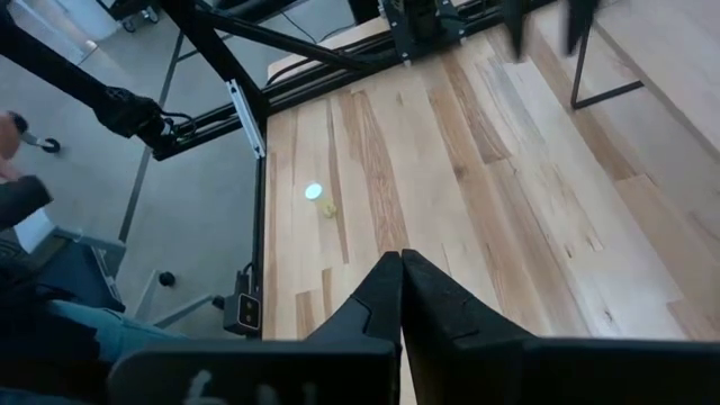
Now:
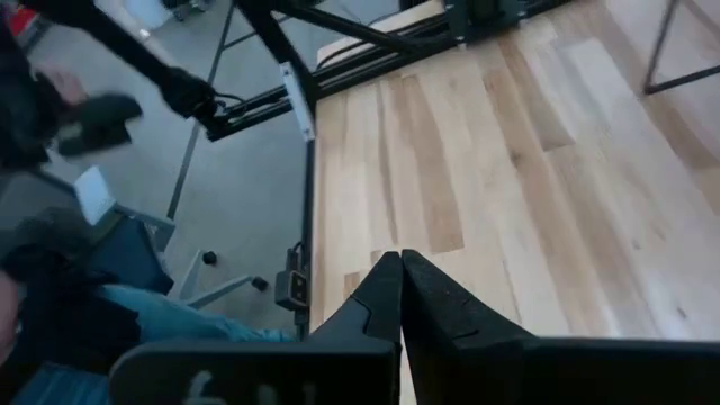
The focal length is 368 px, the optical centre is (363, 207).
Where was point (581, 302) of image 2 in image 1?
[521, 310]
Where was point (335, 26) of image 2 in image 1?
[280, 43]
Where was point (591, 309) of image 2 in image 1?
[530, 318]
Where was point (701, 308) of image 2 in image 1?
[626, 310]
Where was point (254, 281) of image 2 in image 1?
[215, 301]
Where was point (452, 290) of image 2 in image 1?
on the gripper
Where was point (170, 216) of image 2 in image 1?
[122, 238]
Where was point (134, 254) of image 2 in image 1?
[79, 281]
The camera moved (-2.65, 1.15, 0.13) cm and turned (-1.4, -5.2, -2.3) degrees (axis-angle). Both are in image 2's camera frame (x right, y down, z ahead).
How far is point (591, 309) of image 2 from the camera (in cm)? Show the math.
Match in image 1: (530, 318)
Lens distortion: small
Corrected for the turn = (530, 318) rotated by (1.4, 5.2, 2.3) degrees = (566, 321)
Parallax in x = 566 − 591 = -25 px
Pixels from centre = 566 − 363 = 203 px
Depth = (focal length × move right − pixels from centre × move ahead) ÷ parallax = (368 × (-2.65) − 203 × 0.13) ÷ (-25) = (-975.2 − 26.39) ÷ (-25) = -1001.59 ÷ (-25) = 40.1 cm
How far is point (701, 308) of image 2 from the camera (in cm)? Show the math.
Match in image 1: (626, 310)
Lens distortion: small
Corrected for the turn = (626, 310) rotated by (1.4, 5.2, 2.3) degrees = (673, 319)
Parallax in x = 673 − 701 = -28 px
Pixels from centre = 673 − 363 = 310 px
Depth = (focal length × move right − pixels from centre × move ahead) ÷ parallax = (368 × (-2.65) − 310 × 0.13) ÷ (-28) = (-975.2 − 40.3) ÷ (-28) = -1015.5 ÷ (-28) = 36.3 cm
